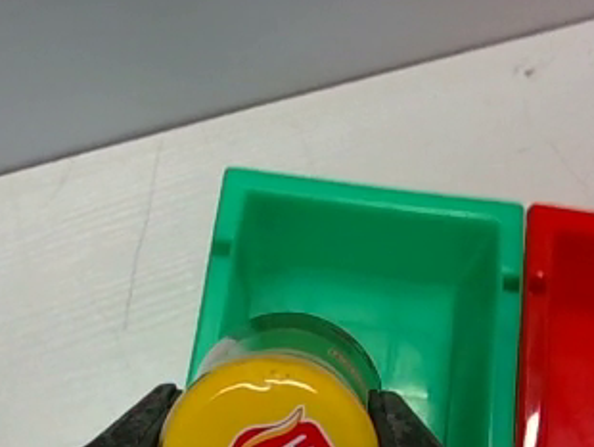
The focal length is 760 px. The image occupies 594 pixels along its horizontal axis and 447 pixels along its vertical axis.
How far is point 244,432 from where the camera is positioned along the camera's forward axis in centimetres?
10.4

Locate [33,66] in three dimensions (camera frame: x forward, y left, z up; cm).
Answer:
(33.6, 11.4, 6.7)

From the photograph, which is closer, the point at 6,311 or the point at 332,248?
the point at 332,248

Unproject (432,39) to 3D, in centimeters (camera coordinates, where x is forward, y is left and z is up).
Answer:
(40.7, -7.1, 9.5)

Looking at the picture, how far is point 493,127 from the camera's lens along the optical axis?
404 millimetres

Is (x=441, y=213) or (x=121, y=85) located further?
(x=121, y=85)

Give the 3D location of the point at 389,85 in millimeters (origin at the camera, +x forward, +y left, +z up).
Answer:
(414, -50, 72)

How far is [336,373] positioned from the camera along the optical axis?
0.394 ft

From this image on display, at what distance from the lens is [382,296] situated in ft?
1.167

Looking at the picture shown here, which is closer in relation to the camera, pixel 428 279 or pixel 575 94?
pixel 428 279

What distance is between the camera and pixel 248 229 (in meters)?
0.304

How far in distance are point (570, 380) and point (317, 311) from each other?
0.123 m

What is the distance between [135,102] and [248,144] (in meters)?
0.060

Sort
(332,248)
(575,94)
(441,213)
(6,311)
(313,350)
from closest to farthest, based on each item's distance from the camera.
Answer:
(313,350), (441,213), (332,248), (6,311), (575,94)

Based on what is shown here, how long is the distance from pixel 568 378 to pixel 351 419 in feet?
0.881

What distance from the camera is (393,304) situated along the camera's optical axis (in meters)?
0.356

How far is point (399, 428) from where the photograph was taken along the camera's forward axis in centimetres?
11.4

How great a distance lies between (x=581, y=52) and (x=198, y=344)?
0.916 feet

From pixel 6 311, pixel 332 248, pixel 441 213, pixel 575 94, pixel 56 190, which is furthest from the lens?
pixel 575 94

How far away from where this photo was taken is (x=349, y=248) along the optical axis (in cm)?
32.4

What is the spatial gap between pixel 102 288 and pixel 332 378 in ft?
0.900

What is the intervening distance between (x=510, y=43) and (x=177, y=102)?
0.185 m

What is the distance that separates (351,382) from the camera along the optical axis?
12.9 cm
